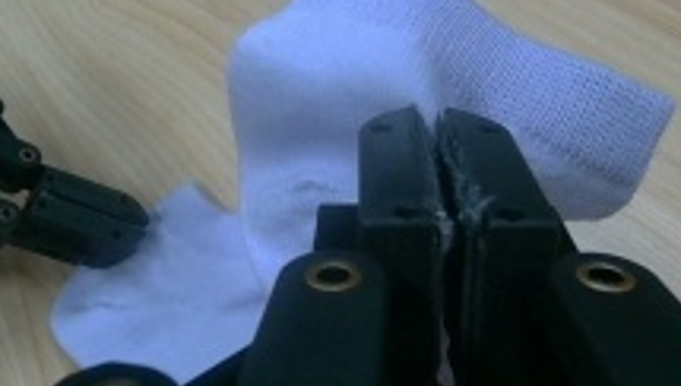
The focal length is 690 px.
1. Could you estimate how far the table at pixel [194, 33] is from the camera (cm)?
33.0
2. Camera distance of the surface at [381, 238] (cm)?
7.6
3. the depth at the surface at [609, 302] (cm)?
6.8
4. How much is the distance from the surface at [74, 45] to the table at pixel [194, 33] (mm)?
62
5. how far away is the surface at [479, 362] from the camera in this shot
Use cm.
7.9
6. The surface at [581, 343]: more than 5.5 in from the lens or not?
no
